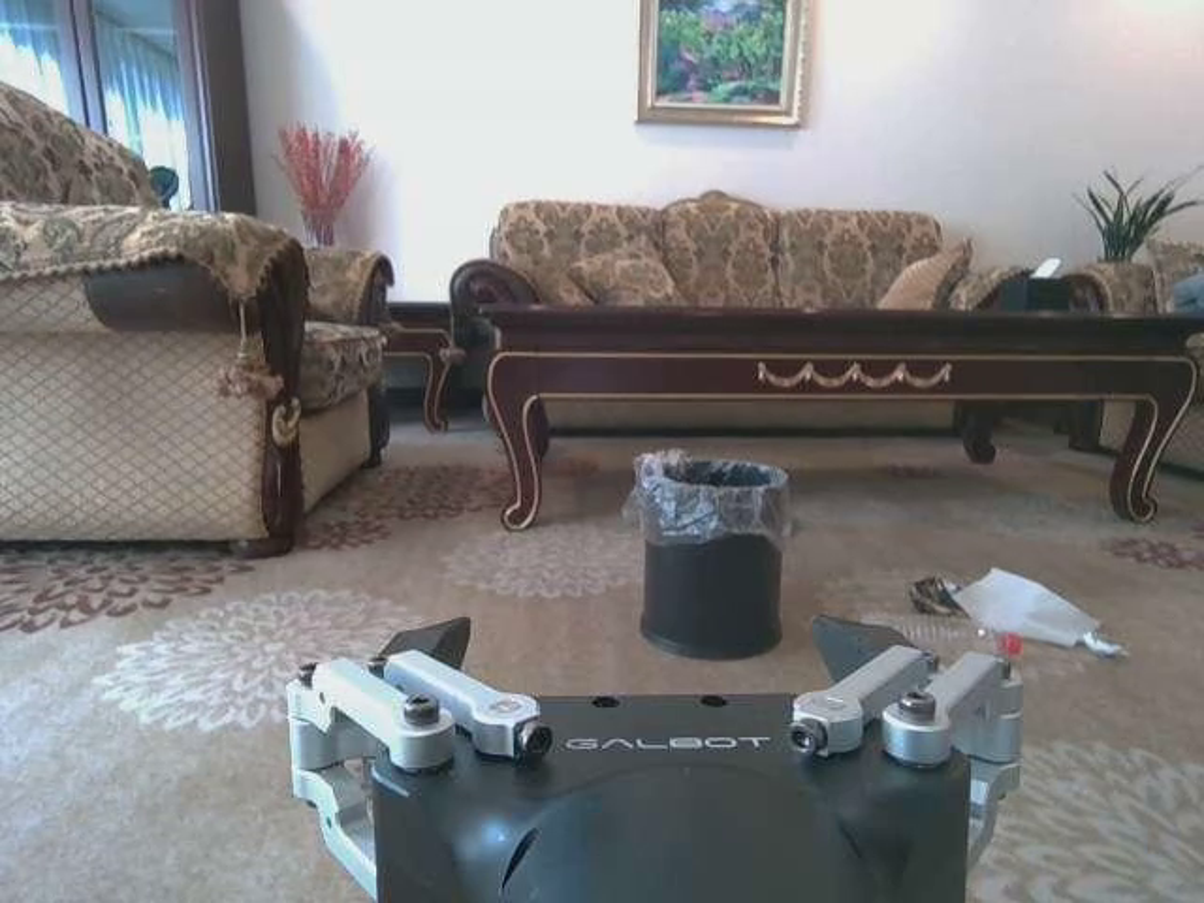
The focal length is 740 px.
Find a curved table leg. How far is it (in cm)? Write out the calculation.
Pixel: (1156, 414)
Edge pixels: (1126, 519), (1173, 366)
Apparent size = sqrt((1173 - 1126)^2 + (519 - 366)^2) = 160 px
Real size ≈ 38.1 cm
Depth = focal length * real size / apparent size = 740 * 38.1 / 160 = 176.2 cm
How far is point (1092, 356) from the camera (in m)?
1.72
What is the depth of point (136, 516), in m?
1.43
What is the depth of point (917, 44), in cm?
349.7
